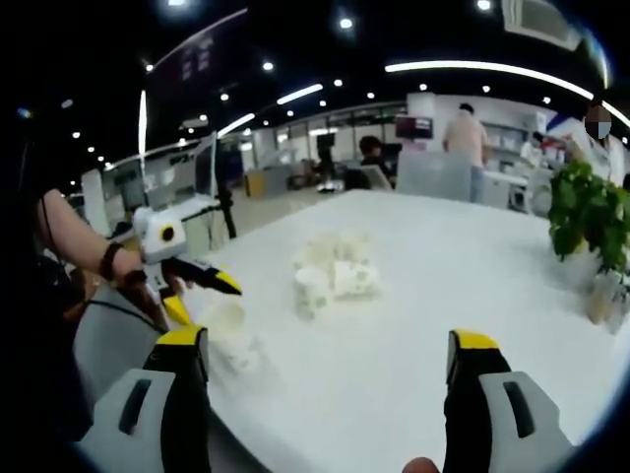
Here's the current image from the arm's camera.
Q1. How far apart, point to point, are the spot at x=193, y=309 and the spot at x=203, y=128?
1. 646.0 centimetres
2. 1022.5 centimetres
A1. 1

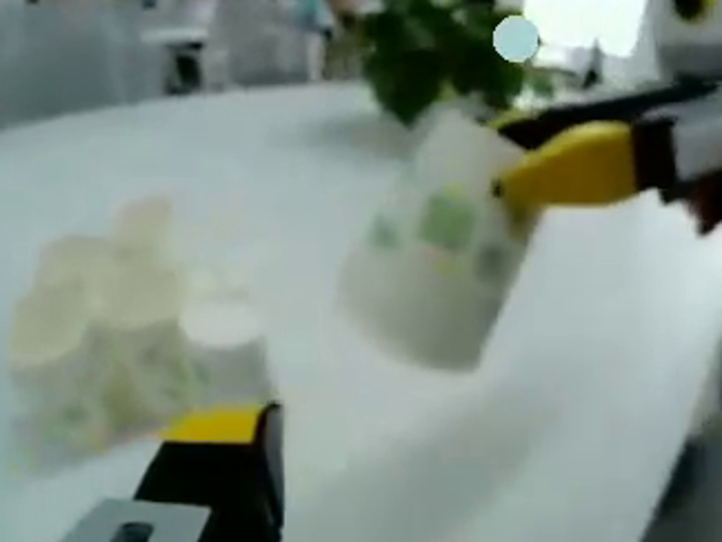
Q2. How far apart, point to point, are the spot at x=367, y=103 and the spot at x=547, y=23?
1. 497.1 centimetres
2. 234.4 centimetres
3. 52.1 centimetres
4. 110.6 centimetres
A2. 1

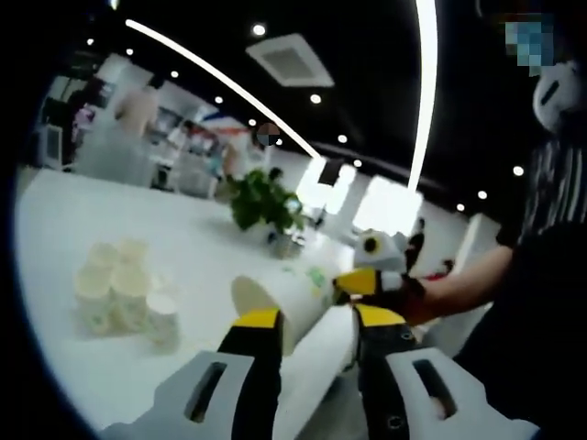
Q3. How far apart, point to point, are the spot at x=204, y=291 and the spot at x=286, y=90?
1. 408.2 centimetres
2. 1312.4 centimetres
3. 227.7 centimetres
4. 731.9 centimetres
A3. 1

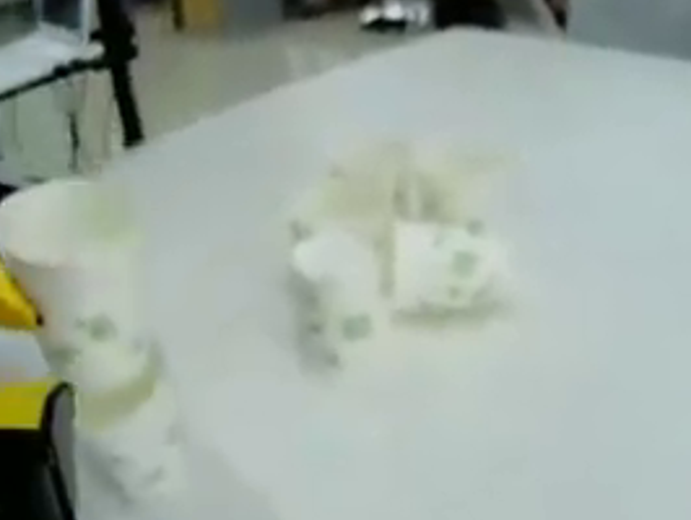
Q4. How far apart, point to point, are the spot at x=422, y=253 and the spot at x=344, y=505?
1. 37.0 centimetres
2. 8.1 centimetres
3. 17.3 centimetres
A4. 3

